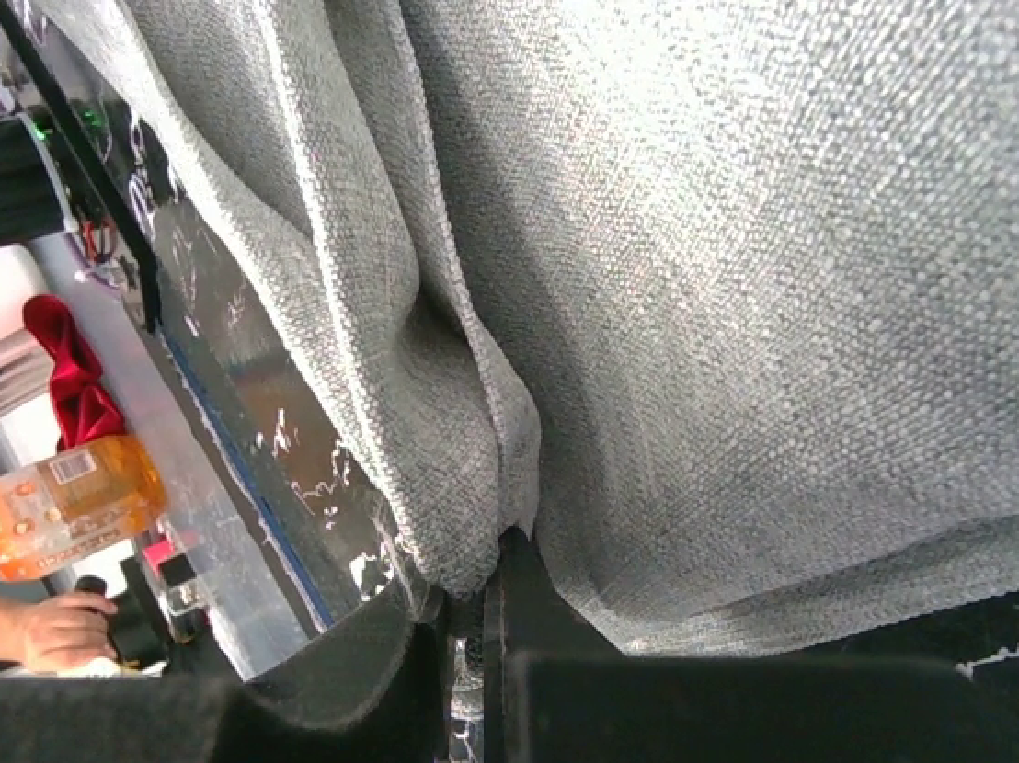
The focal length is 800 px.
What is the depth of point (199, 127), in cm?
16.2
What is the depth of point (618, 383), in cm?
12.8
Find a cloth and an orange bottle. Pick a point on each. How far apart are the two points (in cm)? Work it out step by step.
Cloth: at (87, 412), depth ≈ 72.8 cm
Orange bottle: at (67, 506), depth ≈ 68.3 cm
Difference in the image plane ≈ 8.3 cm
Depth difference = 72.8 - 68.3 = 4.5 cm
Total distance = √(difference in the image plane² + depth difference²) = √(8.3² + 4.5²) = 9.4 cm
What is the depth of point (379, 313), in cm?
13.1
